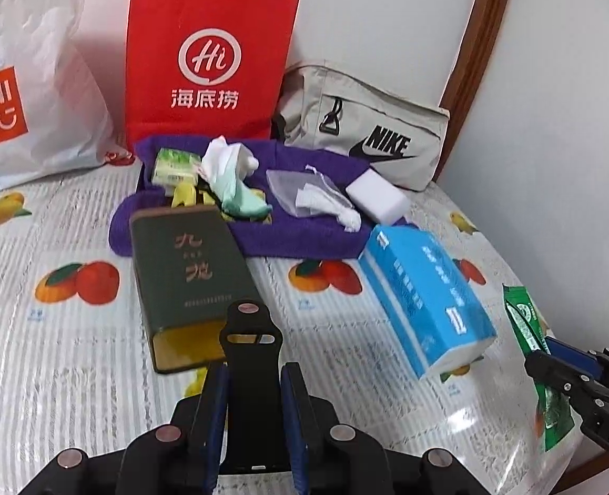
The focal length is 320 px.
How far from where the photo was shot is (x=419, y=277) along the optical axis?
0.30m

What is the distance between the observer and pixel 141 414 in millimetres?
177

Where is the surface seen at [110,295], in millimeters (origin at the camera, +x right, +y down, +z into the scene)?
(-165, 38, 239)

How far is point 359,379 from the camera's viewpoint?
0.841ft

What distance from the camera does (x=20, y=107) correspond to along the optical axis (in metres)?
0.23

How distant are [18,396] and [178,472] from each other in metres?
0.20

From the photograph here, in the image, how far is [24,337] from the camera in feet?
0.58

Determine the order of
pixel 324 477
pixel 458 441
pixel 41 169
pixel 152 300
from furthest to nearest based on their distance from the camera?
pixel 41 169
pixel 458 441
pixel 152 300
pixel 324 477

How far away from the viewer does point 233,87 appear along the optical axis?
0.42 metres

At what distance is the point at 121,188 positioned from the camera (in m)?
0.35

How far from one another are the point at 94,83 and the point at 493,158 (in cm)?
80.7

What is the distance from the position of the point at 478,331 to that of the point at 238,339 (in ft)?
0.77

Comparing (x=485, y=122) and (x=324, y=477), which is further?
(x=485, y=122)

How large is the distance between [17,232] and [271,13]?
0.42 meters

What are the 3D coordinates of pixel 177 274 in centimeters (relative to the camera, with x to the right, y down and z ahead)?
(-8.3, 1.7, 20.1)

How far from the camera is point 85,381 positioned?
0.18 metres

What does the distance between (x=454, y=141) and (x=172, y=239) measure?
78.9 centimetres

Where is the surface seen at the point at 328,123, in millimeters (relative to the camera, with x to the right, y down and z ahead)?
(44, -202, 501)

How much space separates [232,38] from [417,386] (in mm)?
467

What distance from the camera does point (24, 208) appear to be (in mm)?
278

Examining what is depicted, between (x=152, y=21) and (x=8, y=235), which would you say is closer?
(x=8, y=235)

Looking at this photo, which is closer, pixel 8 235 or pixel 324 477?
pixel 324 477

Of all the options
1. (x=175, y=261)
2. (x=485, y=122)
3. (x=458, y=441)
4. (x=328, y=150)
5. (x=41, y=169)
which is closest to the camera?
(x=175, y=261)
